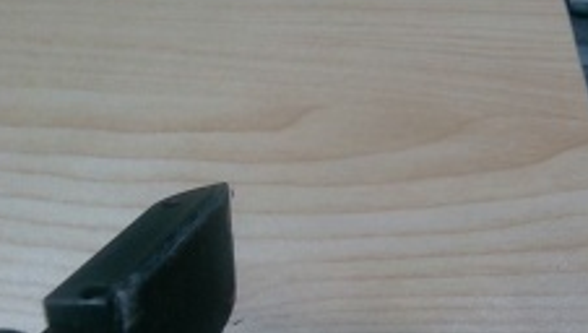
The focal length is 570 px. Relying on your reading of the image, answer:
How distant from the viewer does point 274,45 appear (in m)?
0.22

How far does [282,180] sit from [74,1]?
0.14 m

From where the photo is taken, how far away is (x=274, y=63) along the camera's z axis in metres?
0.21

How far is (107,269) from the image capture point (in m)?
0.07

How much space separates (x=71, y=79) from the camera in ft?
0.71

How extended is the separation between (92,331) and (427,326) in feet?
0.28

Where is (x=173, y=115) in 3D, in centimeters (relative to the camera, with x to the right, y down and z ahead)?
(-3.8, -1.6, 19.6)

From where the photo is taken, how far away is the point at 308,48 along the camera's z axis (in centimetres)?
21.8

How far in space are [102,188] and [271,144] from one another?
1.96 inches

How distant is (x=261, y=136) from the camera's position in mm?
184

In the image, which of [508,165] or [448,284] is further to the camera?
[508,165]

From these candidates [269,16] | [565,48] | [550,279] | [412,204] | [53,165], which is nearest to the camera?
[550,279]

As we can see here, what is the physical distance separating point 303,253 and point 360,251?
0.049ft

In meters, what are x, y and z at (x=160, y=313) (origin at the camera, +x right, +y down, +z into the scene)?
(-0.017, 0.019, 0.075)

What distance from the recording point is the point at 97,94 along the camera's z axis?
20.7cm

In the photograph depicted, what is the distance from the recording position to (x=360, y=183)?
6.53 inches

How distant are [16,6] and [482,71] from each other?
19.0 centimetres

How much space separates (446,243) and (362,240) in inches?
0.88

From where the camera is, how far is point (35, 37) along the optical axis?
0.778 feet

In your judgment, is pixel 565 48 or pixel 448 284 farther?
pixel 565 48

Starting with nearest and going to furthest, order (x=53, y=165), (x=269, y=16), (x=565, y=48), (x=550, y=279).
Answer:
1. (x=550, y=279)
2. (x=53, y=165)
3. (x=565, y=48)
4. (x=269, y=16)

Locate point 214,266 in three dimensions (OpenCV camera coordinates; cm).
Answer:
(-1.2, 1.6, 9.3)

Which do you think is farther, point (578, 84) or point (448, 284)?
point (578, 84)
